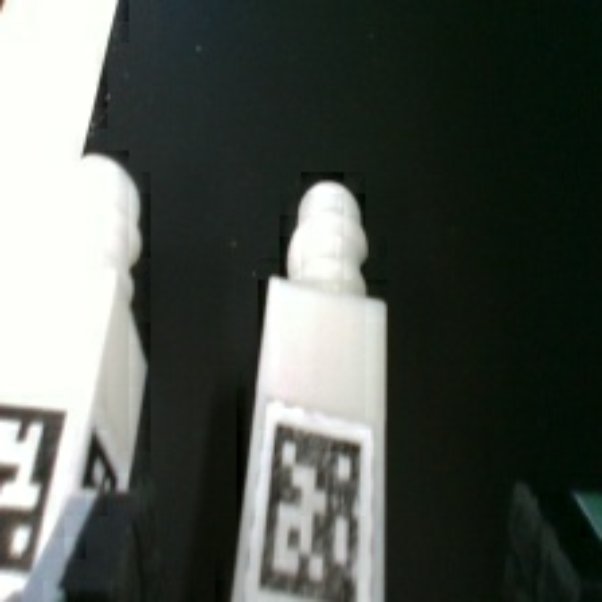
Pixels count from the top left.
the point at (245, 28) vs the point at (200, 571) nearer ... the point at (200, 571)
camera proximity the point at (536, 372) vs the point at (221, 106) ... the point at (536, 372)
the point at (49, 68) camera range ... 170 millimeters
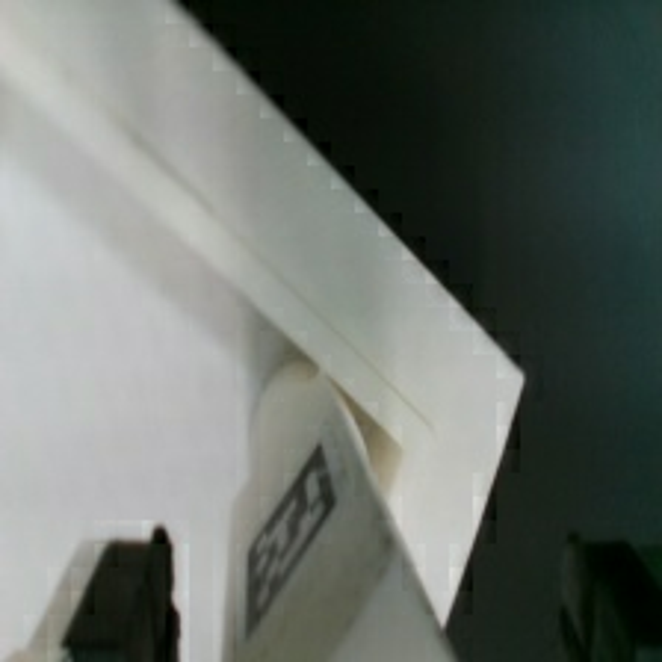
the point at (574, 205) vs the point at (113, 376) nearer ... the point at (113, 376)
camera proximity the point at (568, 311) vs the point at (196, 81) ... the point at (196, 81)
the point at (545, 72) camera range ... 157 millimeters
